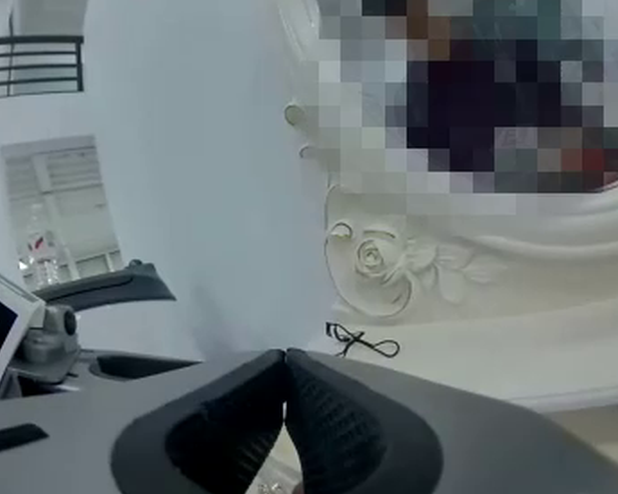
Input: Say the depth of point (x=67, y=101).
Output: 1.52 m.
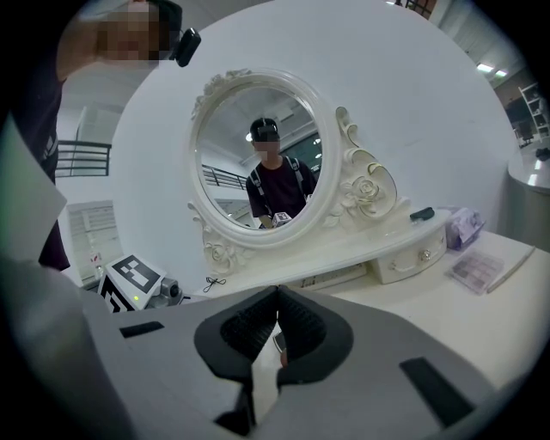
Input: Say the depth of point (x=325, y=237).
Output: 0.34 m.
